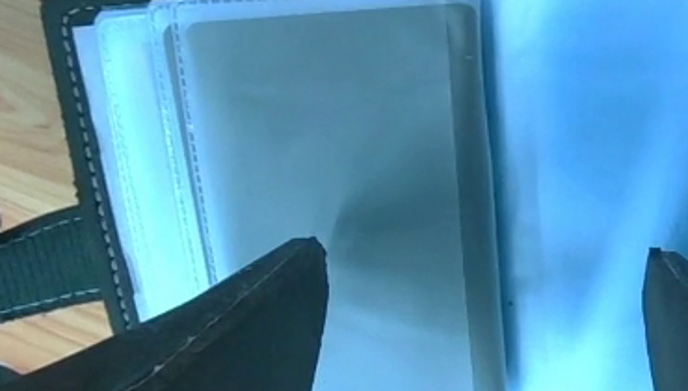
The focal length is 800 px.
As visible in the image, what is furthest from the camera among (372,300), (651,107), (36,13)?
(36,13)

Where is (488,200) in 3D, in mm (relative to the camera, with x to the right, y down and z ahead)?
(28, 1, 153)

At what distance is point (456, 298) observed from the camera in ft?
0.52

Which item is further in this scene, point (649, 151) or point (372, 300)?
point (372, 300)

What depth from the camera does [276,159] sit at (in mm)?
155

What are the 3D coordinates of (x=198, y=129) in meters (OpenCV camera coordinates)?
(-0.026, -0.012, 0.157)

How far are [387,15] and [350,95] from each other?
0.02 metres

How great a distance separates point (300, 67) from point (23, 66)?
0.303 feet

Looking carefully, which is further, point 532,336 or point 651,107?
point 532,336

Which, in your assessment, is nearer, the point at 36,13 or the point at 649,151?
the point at 649,151

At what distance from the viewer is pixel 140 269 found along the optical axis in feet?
0.56

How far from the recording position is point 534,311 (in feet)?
0.53

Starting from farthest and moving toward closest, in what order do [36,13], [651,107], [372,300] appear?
[36,13] > [372,300] > [651,107]

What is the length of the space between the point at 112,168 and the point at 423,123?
0.06m

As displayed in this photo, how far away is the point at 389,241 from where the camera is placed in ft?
0.51

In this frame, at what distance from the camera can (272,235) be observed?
16.0cm

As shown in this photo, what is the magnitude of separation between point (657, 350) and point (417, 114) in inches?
2.36

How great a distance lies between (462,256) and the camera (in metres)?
0.15

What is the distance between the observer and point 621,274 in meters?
0.15

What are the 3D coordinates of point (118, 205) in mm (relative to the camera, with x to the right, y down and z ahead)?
(-43, 2, 169)

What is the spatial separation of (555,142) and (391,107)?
31mm

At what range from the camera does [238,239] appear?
161 millimetres
